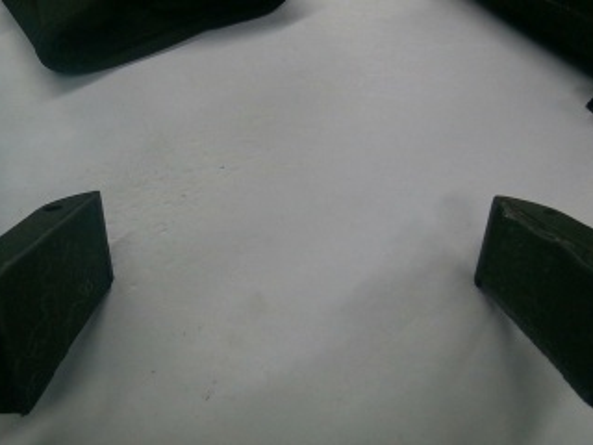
Question: What's the depth to the spot at (x=373, y=50)? Roughly is fine.
Answer: about 14 cm

Question: What is the true 3D distance from the spot at (x=123, y=139) to the spot at (x=132, y=371)? Roughly is fine.
Answer: about 6 cm

Question: I'm trying to tell which is farther from the camera, the spot at (x=132, y=371) or the spot at (x=278, y=97).
Answer: the spot at (x=278, y=97)

